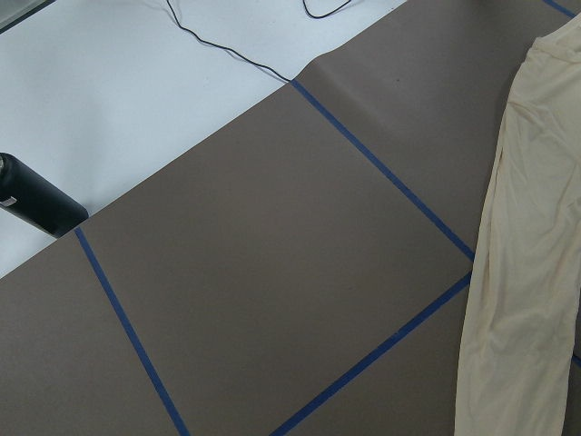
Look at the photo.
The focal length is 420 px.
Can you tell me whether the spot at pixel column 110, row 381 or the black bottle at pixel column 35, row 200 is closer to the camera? The spot at pixel column 110, row 381.
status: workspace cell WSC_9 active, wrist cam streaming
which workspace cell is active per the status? WSC_9
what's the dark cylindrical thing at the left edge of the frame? It looks like a black bottle.
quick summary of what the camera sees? A brown surface marked with blue lines, with a long piece of cream fabric on the right, a black bottle at the left edge, and a white area with thin dark cables at the top left.
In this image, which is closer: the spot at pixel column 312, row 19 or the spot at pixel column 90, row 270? The spot at pixel column 90, row 270.
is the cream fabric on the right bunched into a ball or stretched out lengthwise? It's stretched out lengthwise, with some wrinkles.
